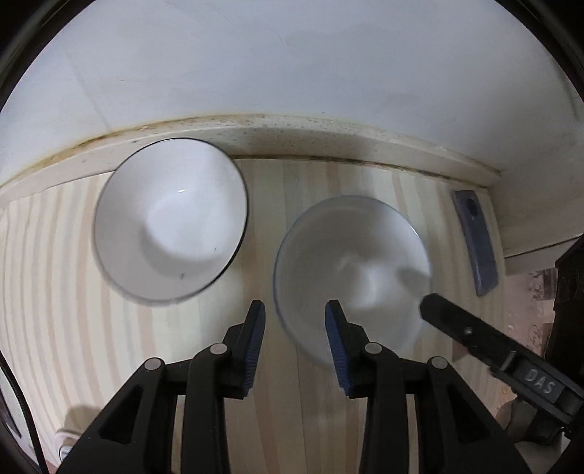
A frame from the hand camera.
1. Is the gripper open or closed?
It is open.
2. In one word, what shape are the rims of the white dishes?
Round
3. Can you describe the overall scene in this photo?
Two plain white dishes rest on a light, striped surface inside what looks like a pale, smooth-walled enclosure. Black gripper fingers reach in from the bottom, and a black cylindrical part with small lettering shows on the right.
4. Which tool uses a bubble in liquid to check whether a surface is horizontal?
A spirit level
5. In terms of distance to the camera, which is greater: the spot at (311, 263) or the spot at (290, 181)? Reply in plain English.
Probably the spot at (290, 181).
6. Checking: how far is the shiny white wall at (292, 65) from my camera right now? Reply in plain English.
Around 0.129 meters.
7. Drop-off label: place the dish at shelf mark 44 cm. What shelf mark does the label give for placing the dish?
The label gives a shelf mark of 44 cm.
